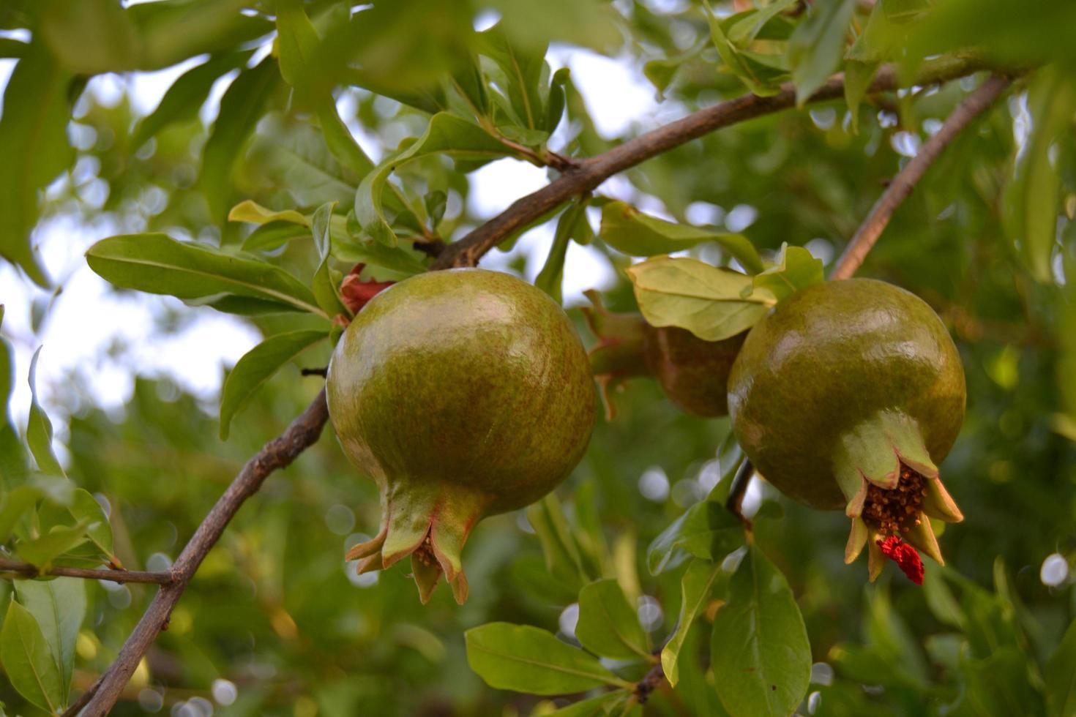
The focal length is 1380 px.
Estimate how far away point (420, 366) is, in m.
0.333
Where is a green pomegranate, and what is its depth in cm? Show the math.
Pixel: (457, 410)
Edges: (421, 598), (498, 275)
Size in pixels = sqrt((498 - 421)^2 + (598 - 275)^2) = 332 px
Real size ≈ 8.2 cm
Distance = focal length * real size / size in pixels = 1380 * 8.2 / 332 = 34.1 cm
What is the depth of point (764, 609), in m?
0.382
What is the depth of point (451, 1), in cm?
23.7
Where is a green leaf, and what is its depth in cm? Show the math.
Pixel: (194, 272)
Edges: (86, 253), (312, 293)
Size in pixels = sqrt((312 - 86)^2 + (293 - 253)^2) = 230 px
Real size ≈ 6.3 cm
Distance = focal length * real size / size in pixels = 1380 * 6.3 / 230 = 37.8 cm
